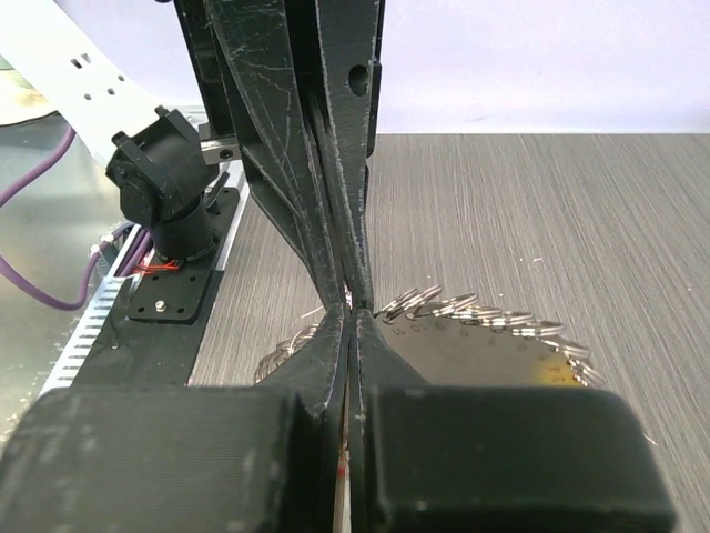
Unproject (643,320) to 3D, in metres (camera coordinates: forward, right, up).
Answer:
(0.403, 0.269, -0.051)

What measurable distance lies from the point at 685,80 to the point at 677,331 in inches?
16.88

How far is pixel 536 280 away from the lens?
0.438 meters

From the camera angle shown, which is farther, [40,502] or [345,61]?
[345,61]

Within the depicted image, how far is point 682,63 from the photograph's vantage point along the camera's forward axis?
0.597 m

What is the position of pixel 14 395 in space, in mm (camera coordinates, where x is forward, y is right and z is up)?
(375, -298, -113)

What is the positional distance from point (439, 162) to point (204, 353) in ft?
1.233

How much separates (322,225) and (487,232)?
0.372 metres

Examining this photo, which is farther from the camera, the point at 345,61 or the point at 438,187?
the point at 438,187

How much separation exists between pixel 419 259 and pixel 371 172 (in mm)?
161

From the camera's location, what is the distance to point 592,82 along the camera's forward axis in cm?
62.3

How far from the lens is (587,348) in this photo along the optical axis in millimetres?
385

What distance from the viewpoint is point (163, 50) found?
2.058 ft

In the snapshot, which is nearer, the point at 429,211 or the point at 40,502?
the point at 40,502

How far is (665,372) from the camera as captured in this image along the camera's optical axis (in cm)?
36.8

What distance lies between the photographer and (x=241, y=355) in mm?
394

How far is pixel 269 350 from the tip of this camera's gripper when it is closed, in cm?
26.6

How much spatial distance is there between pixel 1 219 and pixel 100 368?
0.966ft

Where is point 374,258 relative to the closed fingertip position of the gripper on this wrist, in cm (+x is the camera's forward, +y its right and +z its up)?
(31.7, 2.2, 2.6)

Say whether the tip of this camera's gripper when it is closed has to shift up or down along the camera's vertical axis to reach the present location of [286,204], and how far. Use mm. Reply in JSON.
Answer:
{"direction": "up", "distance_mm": 42}

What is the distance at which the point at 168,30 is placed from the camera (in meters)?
0.605

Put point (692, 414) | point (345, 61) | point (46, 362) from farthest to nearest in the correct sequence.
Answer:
point (46, 362) → point (692, 414) → point (345, 61)

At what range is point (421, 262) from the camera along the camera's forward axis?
0.460 meters

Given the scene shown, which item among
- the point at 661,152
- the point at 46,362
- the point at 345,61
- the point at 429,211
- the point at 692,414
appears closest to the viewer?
the point at 345,61

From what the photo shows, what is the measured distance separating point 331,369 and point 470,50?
62.6 cm

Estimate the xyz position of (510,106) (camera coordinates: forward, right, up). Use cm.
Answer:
(65.7, 23.4, 24.3)

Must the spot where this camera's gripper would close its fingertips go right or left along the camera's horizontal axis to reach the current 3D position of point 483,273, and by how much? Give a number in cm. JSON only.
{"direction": "right", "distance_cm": 13.3}
